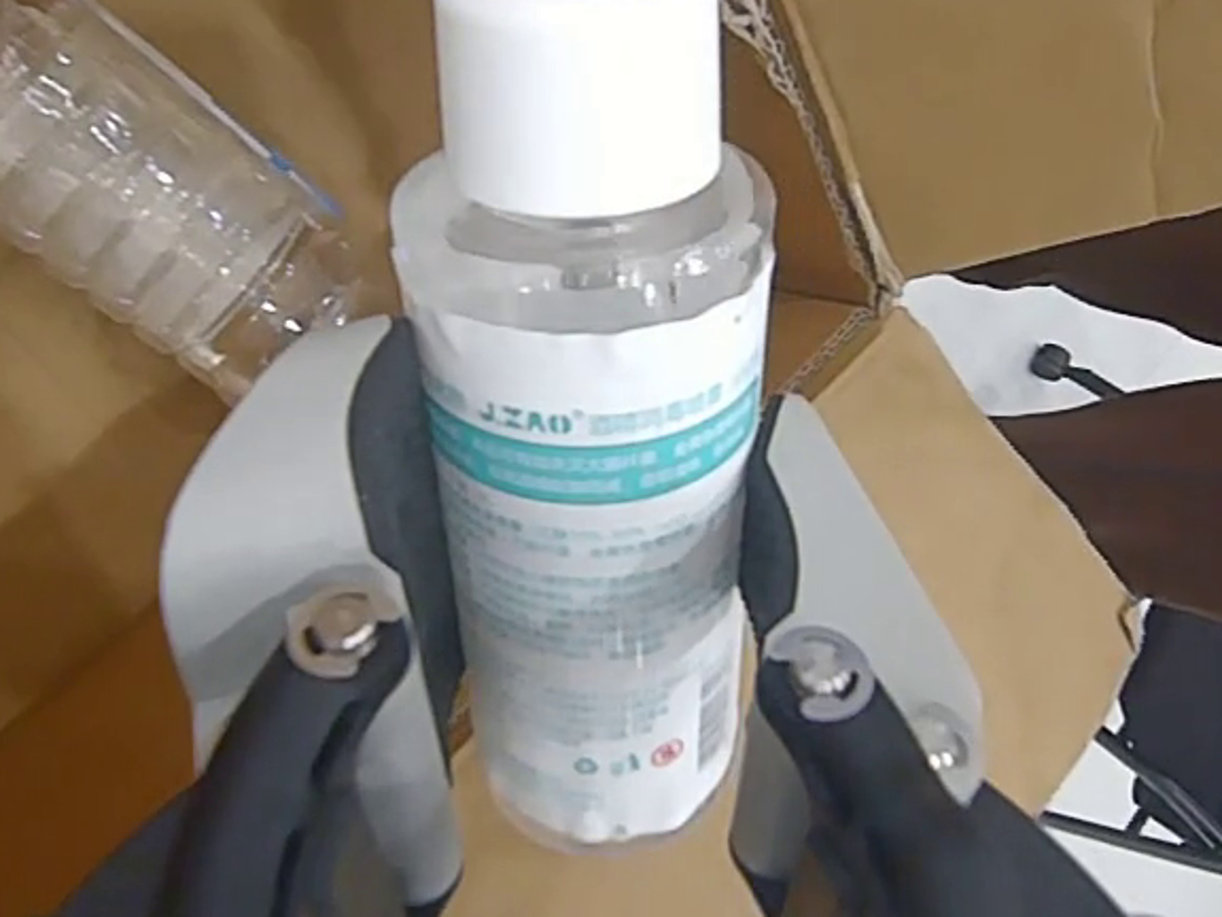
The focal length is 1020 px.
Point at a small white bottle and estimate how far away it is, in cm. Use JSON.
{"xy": [582, 247], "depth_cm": 9.8}
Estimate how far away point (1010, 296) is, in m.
1.604
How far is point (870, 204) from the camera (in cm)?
26.2
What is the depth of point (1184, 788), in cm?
127.5
